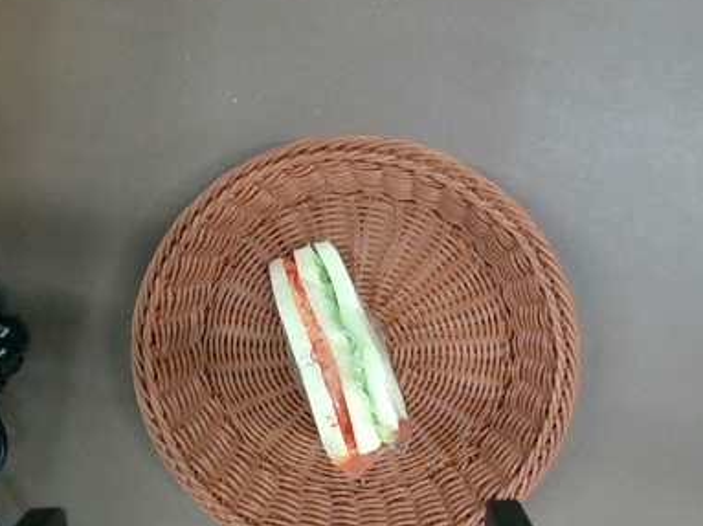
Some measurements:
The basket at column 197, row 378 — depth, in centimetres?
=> 50.7
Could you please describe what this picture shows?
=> The picture shows a wrapped sandwich with white bread and red and green fillings lying in a round brown wicker basket on a plain grey surface.
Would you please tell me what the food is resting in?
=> The food is resting in a woven basket.
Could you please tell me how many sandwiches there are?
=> There is one sandwich.
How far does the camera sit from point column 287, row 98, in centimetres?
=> 49.6
